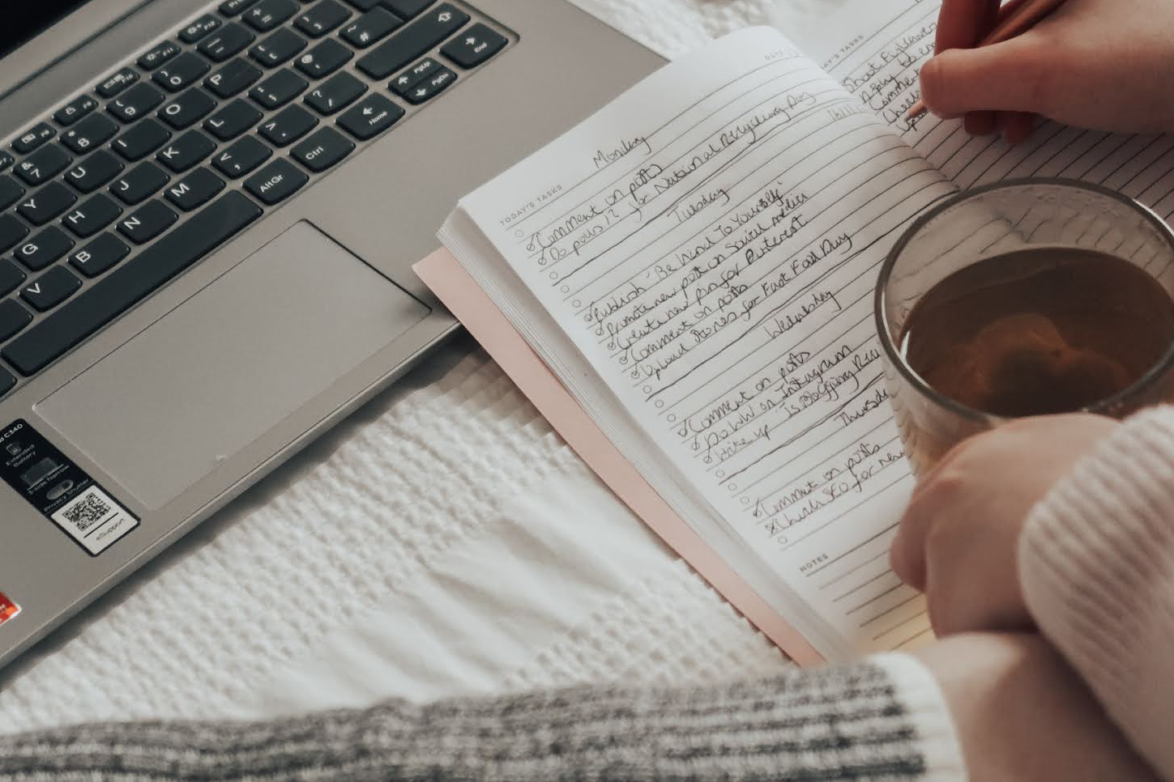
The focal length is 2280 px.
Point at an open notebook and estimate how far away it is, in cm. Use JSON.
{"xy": [791, 249], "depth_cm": 68.8}
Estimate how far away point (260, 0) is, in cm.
77.0
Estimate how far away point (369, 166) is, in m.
0.731
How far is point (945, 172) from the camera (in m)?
0.711
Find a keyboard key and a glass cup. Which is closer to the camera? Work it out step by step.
Keyboard key: at (133, 284), depth ≈ 70.6 cm
Glass cup: at (1027, 232), depth ≈ 61.6 cm
Compare the depths: 61.6 < 70.6
Closer: glass cup
